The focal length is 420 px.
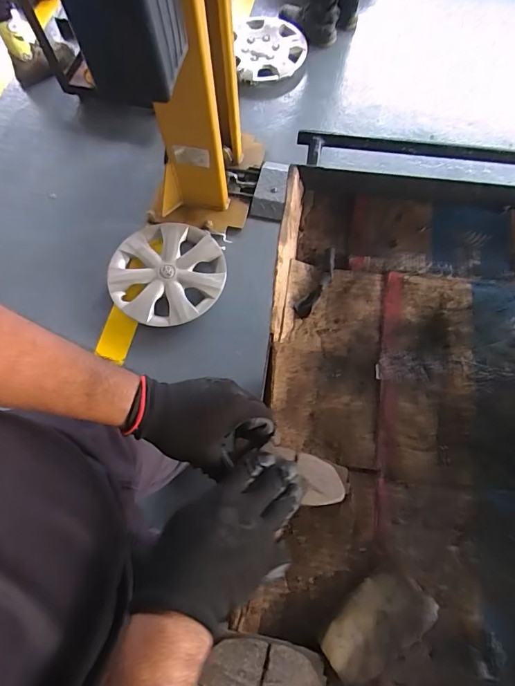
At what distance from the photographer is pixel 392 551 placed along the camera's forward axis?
0.453 metres

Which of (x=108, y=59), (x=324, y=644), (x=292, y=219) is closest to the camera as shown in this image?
(x=324, y=644)

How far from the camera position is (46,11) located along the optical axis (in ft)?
6.849

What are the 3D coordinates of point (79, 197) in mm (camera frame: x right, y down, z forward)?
(-712, -585, 1680)

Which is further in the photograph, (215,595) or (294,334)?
(294,334)

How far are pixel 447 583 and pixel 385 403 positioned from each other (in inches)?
7.80

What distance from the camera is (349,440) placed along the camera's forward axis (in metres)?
0.498

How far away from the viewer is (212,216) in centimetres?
164.6

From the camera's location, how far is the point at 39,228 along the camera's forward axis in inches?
65.17

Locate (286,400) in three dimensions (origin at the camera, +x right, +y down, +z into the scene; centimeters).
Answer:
(3.6, 7.0, 51.3)

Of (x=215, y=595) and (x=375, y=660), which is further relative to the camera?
(x=375, y=660)

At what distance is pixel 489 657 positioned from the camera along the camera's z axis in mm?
412

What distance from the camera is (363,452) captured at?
492 millimetres

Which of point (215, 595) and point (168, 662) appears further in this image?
point (215, 595)

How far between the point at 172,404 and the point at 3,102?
213.8cm

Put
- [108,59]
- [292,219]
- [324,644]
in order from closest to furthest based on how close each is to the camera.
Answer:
[324,644] < [292,219] < [108,59]

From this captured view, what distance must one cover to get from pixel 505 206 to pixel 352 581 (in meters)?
0.570

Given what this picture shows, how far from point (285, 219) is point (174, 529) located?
40.2 centimetres

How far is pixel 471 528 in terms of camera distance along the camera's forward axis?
0.465 m

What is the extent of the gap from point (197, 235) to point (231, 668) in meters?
1.382

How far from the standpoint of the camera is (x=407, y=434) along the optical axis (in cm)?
50.2

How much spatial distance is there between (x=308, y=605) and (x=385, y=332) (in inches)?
12.93

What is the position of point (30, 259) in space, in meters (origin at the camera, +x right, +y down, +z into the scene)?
(-0.883, -0.325, 1.630)
